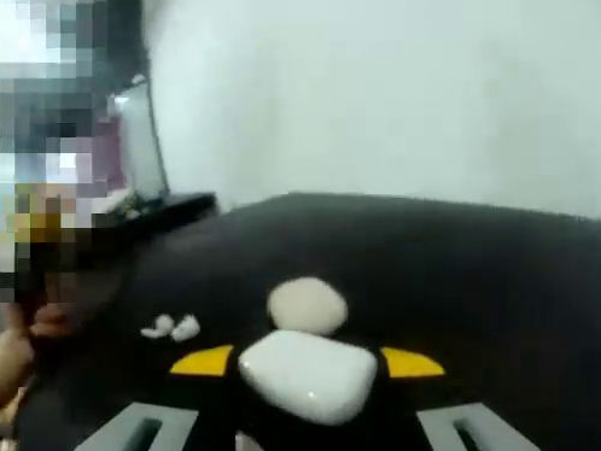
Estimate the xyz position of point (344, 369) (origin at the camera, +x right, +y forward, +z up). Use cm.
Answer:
(1.6, 8.3, -5.3)

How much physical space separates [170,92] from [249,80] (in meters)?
0.860

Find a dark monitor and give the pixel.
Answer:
(129, 33)

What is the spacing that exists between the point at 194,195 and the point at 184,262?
1.017 meters

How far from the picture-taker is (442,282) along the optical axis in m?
0.197

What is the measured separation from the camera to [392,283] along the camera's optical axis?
215mm

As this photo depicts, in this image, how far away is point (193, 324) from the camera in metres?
0.192

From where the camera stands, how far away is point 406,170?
488 millimetres

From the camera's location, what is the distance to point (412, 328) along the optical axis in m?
0.155

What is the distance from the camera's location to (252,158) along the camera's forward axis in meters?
0.874

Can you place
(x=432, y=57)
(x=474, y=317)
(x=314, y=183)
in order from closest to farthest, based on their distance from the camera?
(x=474, y=317) < (x=432, y=57) < (x=314, y=183)

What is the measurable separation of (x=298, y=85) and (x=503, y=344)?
2.242 ft

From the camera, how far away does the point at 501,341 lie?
114 mm

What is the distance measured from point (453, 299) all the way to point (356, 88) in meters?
0.485

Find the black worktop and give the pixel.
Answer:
(549,292)

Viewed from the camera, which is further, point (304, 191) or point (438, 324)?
point (304, 191)

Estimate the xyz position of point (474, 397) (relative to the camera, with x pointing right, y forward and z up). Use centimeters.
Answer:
(9.1, 8.7, -8.9)

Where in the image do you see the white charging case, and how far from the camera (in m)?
(307,379), 0.081 m

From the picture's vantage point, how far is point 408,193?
0.502 m

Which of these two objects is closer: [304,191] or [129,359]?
[129,359]
